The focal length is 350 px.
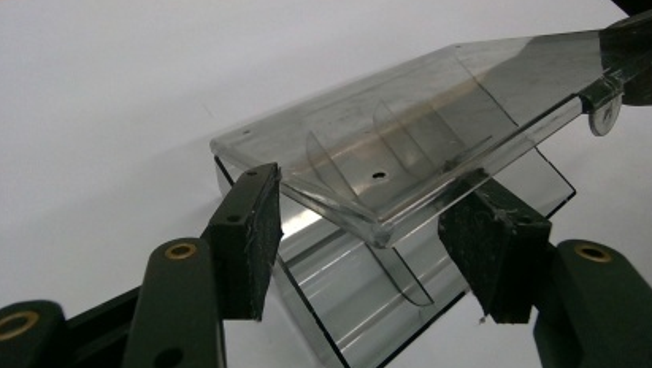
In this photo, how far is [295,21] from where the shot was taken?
0.960 ft

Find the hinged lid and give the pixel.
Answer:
[403,145]

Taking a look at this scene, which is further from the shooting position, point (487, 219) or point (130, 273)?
point (130, 273)

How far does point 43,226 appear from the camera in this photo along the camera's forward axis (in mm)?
179

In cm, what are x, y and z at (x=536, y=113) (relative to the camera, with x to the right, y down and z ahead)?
(6.9, -2.3, 11.2)

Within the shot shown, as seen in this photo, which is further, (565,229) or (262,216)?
(565,229)

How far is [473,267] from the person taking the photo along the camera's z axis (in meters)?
0.081

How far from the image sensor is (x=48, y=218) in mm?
182

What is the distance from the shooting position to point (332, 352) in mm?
146

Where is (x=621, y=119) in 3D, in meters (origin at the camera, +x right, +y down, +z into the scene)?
(0.290, -0.063, 0.334)

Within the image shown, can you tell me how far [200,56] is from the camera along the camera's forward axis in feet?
0.826

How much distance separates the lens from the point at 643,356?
46mm

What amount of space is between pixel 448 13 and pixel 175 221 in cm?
32.7

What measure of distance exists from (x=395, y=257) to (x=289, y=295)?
2.84 inches

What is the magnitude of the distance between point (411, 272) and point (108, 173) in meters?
0.189

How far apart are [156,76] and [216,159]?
110 mm

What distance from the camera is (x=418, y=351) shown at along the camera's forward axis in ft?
0.635

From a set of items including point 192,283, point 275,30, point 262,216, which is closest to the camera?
point 192,283
